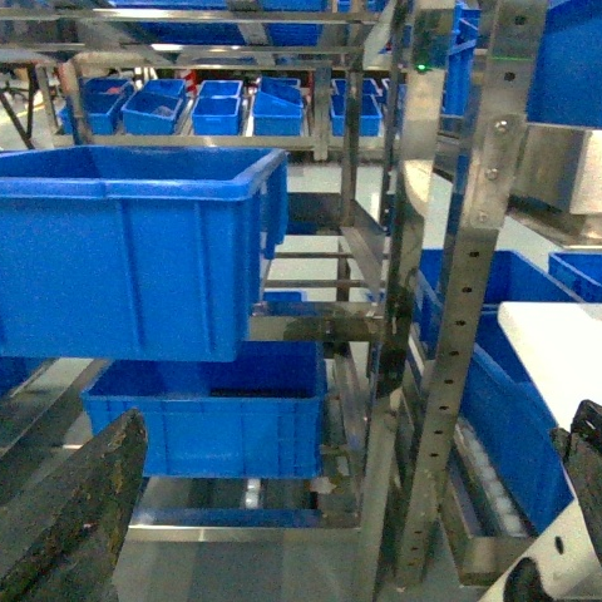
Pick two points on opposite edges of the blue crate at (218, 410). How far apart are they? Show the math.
True size ~ 40.2 cm
Opposite edges: (85, 410), (321, 410)
Apparent size = 321 - 85 = 236 px
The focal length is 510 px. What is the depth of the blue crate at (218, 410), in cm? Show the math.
Distance from the camera = focal length * true size / apparent size = 510 * 40.2 / 236 = 86.9 cm
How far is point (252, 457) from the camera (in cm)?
90.2
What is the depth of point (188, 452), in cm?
89.7
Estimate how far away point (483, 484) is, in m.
0.831
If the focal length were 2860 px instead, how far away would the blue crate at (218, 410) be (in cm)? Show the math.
Distance from the camera = focal length * true size / apparent size = 2860 * 40.2 / 236 = 487.2 cm
